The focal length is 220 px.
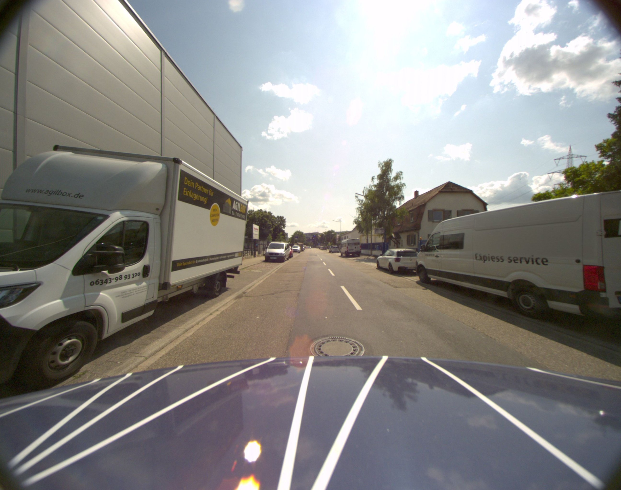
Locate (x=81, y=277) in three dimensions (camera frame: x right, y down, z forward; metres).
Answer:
(-2.74, 0.36, 2.60)

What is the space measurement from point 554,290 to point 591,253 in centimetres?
89

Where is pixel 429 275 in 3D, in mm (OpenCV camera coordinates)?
(4652, 1124, 8585)

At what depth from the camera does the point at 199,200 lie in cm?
471

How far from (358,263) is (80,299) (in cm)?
1981

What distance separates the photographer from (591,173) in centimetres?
956

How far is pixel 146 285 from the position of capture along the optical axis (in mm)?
3655

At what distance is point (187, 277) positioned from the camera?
4637mm

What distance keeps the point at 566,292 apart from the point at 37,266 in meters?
7.97

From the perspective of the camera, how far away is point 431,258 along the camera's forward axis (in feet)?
27.9

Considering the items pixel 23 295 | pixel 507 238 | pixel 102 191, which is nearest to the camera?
pixel 23 295

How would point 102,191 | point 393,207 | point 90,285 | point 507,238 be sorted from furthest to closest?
point 393,207 → point 507,238 → point 102,191 → point 90,285

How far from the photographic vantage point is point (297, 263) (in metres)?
20.6

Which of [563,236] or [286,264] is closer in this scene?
[563,236]

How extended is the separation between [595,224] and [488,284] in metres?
2.50

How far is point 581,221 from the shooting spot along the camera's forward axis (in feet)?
12.6

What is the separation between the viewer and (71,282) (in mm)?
2496

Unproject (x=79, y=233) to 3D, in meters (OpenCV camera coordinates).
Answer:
(-4.05, -0.24, 3.80)

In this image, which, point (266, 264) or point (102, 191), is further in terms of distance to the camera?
point (266, 264)

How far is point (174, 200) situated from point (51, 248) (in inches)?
84.5

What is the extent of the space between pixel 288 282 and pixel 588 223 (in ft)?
28.8

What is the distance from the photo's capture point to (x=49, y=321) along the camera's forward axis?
7.58 ft

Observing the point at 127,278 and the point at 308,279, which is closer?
the point at 127,278
